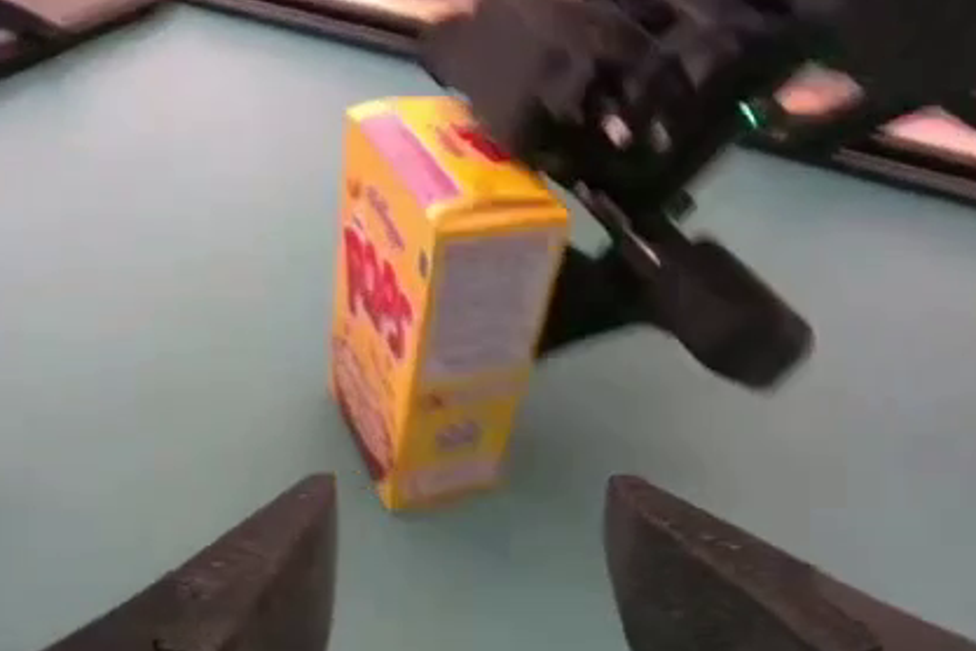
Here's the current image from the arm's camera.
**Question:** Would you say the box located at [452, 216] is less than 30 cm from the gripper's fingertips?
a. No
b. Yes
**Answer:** b

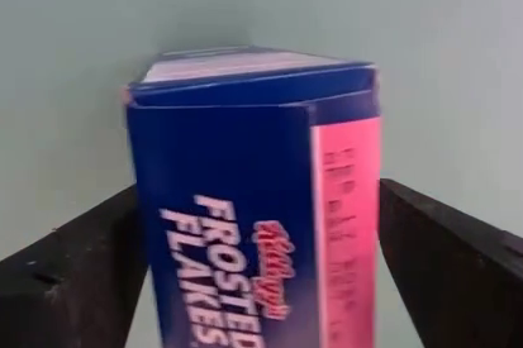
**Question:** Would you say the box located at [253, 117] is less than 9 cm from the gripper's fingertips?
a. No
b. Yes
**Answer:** b

